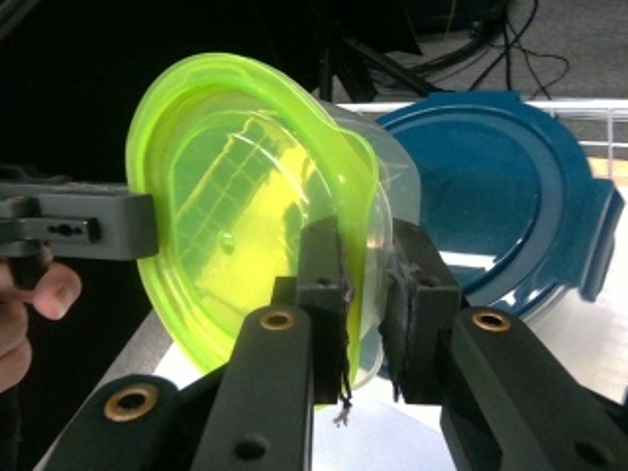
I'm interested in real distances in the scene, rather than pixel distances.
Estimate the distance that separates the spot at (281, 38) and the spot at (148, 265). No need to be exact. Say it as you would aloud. one hundred forty-eight centimetres
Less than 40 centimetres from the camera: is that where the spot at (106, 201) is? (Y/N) Y
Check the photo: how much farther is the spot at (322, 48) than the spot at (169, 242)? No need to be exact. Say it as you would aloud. one hundred forty-one centimetres
